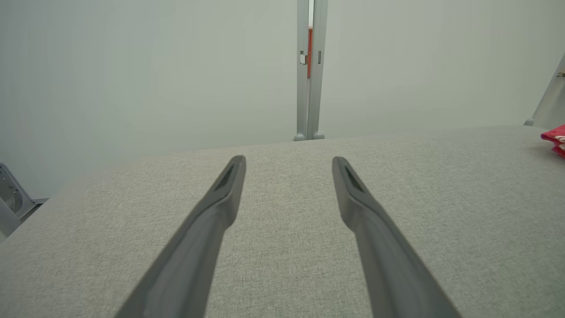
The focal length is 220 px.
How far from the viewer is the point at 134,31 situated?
539mm

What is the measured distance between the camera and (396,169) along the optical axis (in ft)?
1.074

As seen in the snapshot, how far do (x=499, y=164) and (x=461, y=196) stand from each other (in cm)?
14.2

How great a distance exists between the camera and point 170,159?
0.387 m

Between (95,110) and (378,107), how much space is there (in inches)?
35.31

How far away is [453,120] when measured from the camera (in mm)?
810

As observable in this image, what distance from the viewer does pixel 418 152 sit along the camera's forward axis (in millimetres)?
372

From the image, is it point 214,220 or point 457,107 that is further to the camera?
point 457,107

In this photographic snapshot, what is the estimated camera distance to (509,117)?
0.842 metres

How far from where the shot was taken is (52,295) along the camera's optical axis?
0.183 metres

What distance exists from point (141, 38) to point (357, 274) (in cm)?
69.7

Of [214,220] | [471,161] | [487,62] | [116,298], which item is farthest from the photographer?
[487,62]

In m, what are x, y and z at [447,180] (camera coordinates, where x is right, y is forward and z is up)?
(0.234, 0.300, -0.042)

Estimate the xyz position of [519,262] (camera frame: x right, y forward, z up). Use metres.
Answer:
(0.232, 0.196, -0.109)

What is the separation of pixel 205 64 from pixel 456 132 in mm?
645

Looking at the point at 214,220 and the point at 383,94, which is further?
the point at 383,94

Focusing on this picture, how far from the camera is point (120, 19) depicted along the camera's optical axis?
1.709 feet

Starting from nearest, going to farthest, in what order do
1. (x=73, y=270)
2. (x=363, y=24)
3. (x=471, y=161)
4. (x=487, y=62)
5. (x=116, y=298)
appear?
(x=116, y=298), (x=73, y=270), (x=471, y=161), (x=363, y=24), (x=487, y=62)

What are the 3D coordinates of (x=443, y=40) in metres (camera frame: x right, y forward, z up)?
(0.505, 0.656, 0.349)

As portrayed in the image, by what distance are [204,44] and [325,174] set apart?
1.638 feet

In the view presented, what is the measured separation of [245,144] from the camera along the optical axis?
0.742 metres

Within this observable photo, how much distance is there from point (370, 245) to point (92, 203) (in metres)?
0.374
